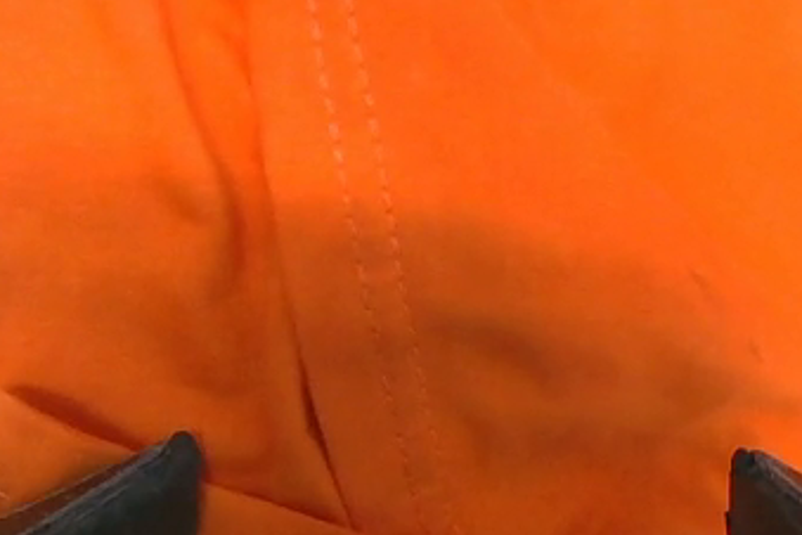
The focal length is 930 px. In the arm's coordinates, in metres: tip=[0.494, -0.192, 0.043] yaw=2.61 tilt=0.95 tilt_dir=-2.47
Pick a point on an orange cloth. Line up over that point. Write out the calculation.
Orange cloth: pixel (490, 155)
Spot straight below the gripper: (440, 460)
Gap right in the image ≈ 0.004 m
Gap up in the image ≈ 0.050 m
Image right, in the arm's axes = (cos(yaw), sin(yaw)) = (cos(2.61), sin(2.61)) = (-0.862, 0.507)
Image up, in the arm's axes = (-sin(yaw), cos(yaw)) = (-0.507, -0.862)
Move = gap right * image right + gap up * image up = 0.004 * (-0.862, 0.507) + 0.050 * (-0.507, -0.862) = (-0.029, -0.041) m
New position = tip + move = (0.494, -0.192) + (-0.029, -0.041) = (0.465, -0.233) m
Length of the move = sqrt((-0.029)^2 + (-0.041)^2) = 0.050 m
Lined up already (within 0.02 m)? 0.050 >= 0.02, so no
